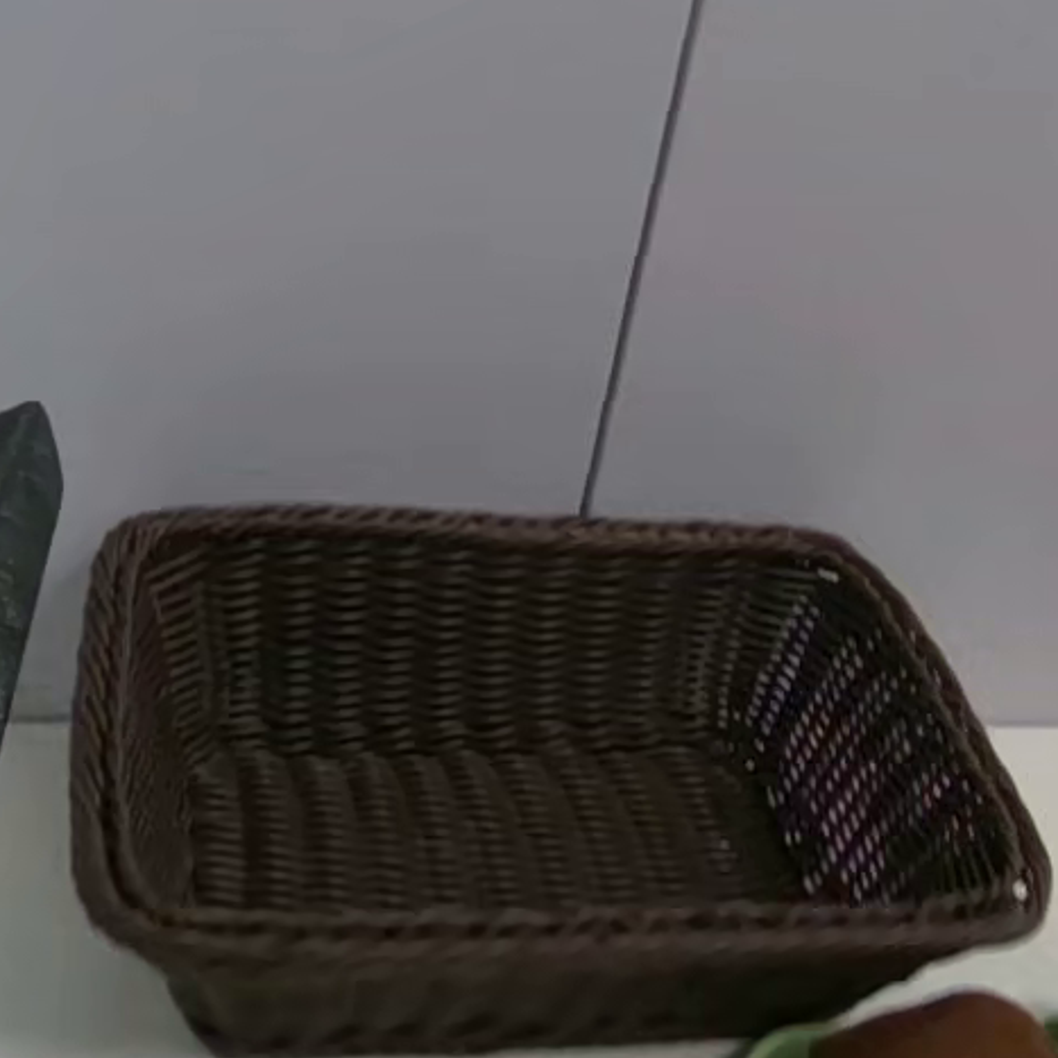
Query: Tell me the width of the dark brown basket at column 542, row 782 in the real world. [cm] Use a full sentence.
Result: The real width of the dark brown basket at column 542, row 782 is roughly 18.7cm.
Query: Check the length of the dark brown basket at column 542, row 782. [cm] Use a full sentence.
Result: From one end to the other, the dark brown basket at column 542, row 782 is roughly 30.2cm.
